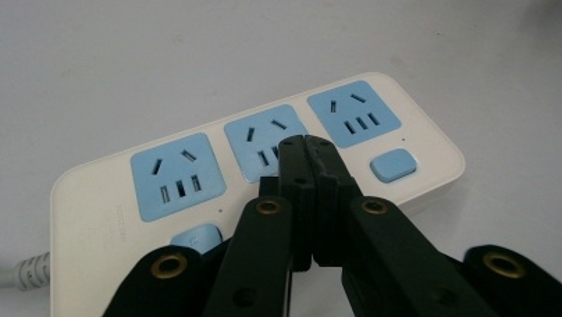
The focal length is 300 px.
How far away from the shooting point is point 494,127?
173mm

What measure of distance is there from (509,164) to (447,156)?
5.9 centimetres

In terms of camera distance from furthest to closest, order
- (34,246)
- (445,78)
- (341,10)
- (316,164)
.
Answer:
(341,10) → (445,78) → (34,246) → (316,164)

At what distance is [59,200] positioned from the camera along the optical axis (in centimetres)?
12.0

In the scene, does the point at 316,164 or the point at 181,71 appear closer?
the point at 316,164

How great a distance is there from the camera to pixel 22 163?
0.17m

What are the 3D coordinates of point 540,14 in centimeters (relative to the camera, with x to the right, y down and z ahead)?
(20.4, -11.3, 23.5)

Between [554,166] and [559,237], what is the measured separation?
4.2 cm

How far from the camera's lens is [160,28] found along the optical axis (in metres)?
0.23

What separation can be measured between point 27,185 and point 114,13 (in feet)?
0.50

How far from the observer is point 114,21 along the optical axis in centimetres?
23.2

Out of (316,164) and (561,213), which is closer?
(316,164)

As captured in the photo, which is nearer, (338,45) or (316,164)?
(316,164)

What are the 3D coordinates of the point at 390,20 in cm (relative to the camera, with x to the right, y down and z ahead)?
(8.4, -10.6, 23.0)

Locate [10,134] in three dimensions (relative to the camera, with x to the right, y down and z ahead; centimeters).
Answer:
(-15.8, -1.4, 17.6)

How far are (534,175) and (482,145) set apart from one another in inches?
1.12

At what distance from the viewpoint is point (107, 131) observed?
0.575 ft

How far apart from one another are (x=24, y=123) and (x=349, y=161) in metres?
0.19

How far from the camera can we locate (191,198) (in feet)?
0.39

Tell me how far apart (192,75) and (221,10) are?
0.07 meters

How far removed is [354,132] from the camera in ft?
0.44

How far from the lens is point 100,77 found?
0.20m

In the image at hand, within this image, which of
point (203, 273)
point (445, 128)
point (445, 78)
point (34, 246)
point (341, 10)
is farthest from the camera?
point (341, 10)
